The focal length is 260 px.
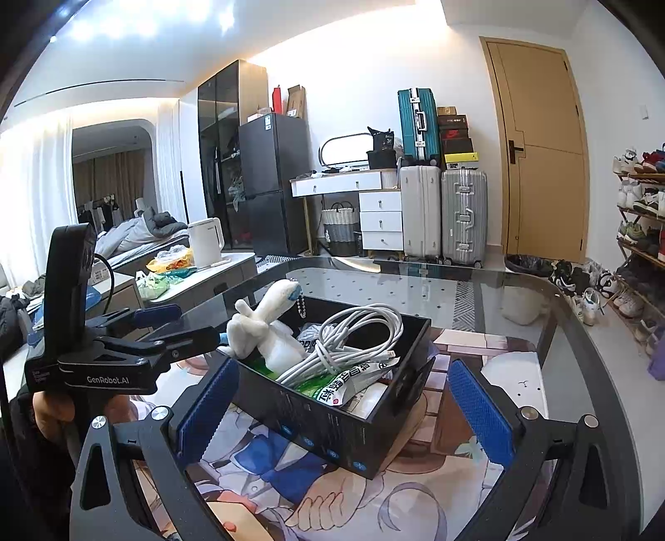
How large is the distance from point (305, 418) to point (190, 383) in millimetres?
187

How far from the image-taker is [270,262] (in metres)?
2.345

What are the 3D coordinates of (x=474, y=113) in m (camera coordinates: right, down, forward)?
(1.118, -1.513, 1.620)

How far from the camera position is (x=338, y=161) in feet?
7.372

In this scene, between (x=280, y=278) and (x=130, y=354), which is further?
(x=280, y=278)

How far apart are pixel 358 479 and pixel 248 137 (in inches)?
107.26

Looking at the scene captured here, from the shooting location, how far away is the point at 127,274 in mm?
1227

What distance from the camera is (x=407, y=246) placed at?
194.5 cm

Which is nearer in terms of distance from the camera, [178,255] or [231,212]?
[178,255]

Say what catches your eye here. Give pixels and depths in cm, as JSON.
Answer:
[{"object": "green-and-white packet", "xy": [353, 383], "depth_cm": 17.9}, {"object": "box", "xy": [332, 429], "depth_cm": 13.7}]

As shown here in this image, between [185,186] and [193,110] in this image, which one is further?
[185,186]

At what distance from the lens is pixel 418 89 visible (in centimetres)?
142.1

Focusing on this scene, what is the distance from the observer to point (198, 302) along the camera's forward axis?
35.69 inches

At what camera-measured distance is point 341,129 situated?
2155 mm

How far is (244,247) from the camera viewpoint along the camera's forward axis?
2765 mm

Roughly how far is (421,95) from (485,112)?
67.7 centimetres

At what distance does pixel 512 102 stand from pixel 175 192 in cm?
400.8

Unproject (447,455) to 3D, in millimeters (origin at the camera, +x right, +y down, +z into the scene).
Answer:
(79, 129, 155)
